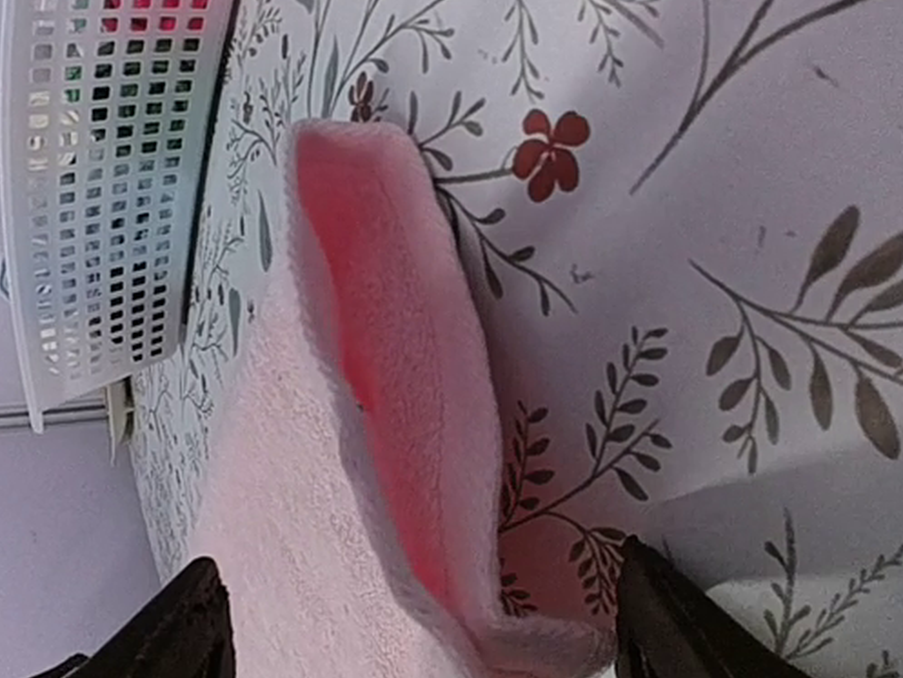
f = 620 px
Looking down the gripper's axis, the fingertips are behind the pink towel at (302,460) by 9 cm.
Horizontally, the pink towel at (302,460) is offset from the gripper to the left.
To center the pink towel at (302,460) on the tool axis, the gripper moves 4 cm to the left and 5 cm down.
